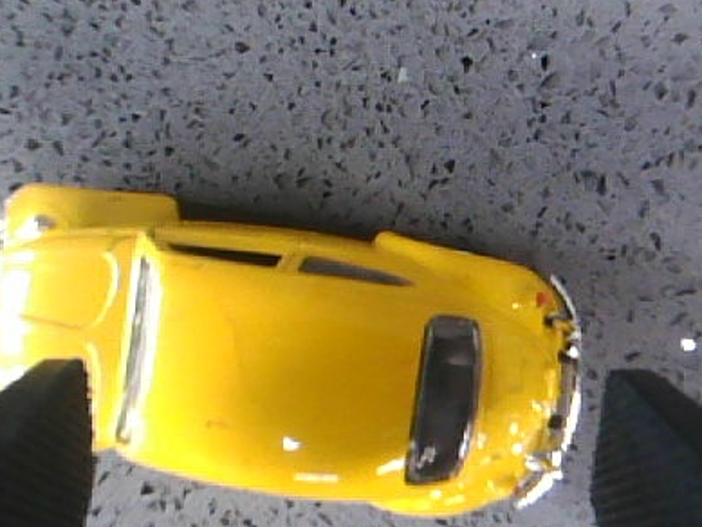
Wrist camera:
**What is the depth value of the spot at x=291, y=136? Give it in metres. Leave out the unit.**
0.172

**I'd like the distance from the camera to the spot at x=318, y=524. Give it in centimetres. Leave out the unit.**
17.8

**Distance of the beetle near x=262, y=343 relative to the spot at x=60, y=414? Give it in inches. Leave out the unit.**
1.5

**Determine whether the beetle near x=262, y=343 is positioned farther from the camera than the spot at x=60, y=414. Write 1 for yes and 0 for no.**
1

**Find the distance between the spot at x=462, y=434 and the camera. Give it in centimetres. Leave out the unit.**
13.9

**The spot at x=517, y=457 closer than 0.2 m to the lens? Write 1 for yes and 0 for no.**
1

